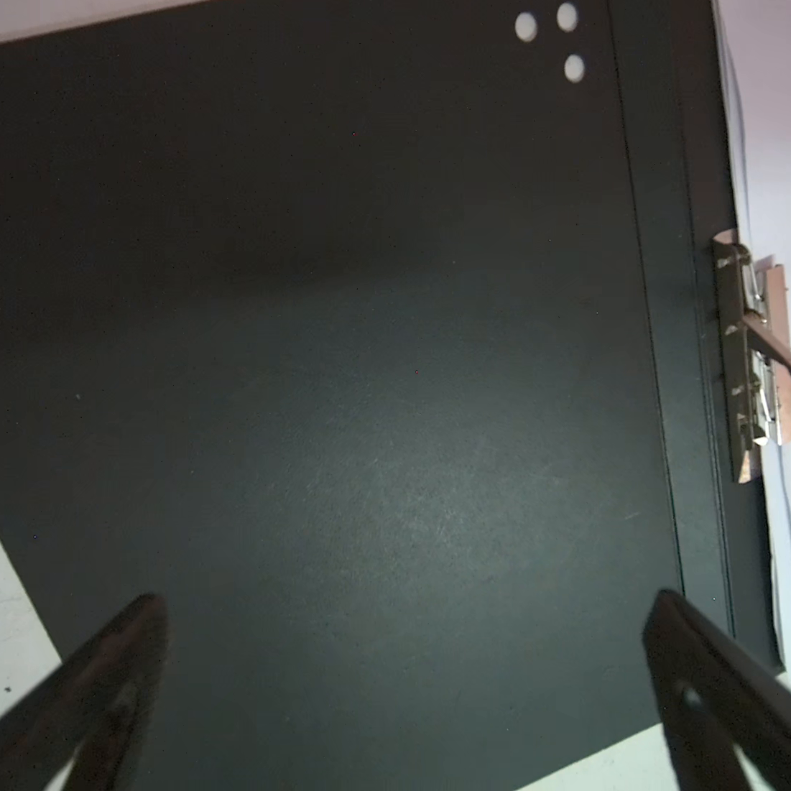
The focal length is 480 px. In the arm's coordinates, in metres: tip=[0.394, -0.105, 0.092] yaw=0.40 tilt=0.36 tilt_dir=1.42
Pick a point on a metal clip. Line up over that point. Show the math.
Metal clip: at (749, 361)
Where the gripper would land: (348, 469)
Offset right in the picture ~ 0.163 m
Offset up in the picture ~ 0.030 m
Picture right, in the arm's axes = (cos(yaw), sin(yaw)) = (cos(0.40), sin(0.40)) = (0.921, 0.389)
Picture up, in the arm's axes = (-sin(yaw), cos(yaw)) = (-0.389, 0.921)
Move = offset right * picture right + offset up * picture up = 0.163 * (0.921, 0.389) + 0.030 * (-0.389, 0.921) = (0.138, 0.091) m
New position = tip + move = (0.394, -0.105) + (0.138, 0.091) = (0.532, -0.014) m
Distance to move = sqrt(0.138**2 + 0.091**2) = 0.165 m
Lined up before moving (within 0.02 m)? 0.165 >= 0.02, so no
